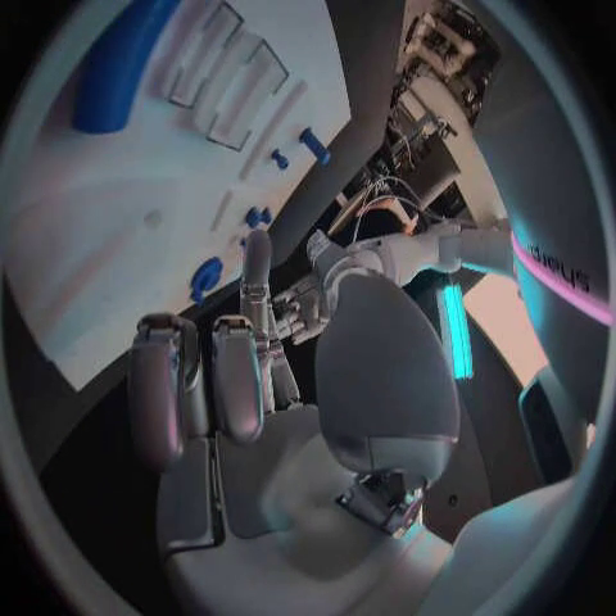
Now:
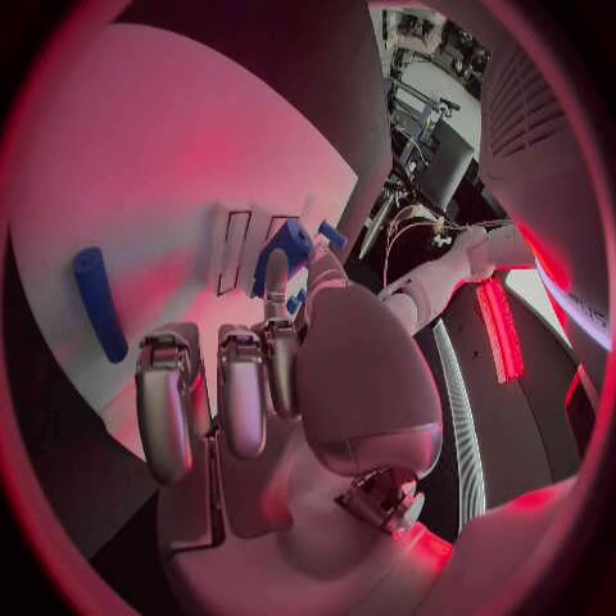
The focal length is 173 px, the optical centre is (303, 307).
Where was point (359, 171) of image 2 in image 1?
[354, 110]
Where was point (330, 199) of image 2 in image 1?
[320, 109]
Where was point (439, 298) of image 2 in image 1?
[406, 270]
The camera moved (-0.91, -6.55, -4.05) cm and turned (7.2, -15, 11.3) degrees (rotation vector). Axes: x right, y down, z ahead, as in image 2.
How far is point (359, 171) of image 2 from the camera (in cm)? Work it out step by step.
Same point in image 1: (354, 110)
Lens distortion: too large to triangulate
Depth ≈ 26.9 cm
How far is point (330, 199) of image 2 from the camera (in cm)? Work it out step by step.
Same point in image 1: (320, 109)
Lens distortion: too large to triangulate
Depth ≈ 22.7 cm
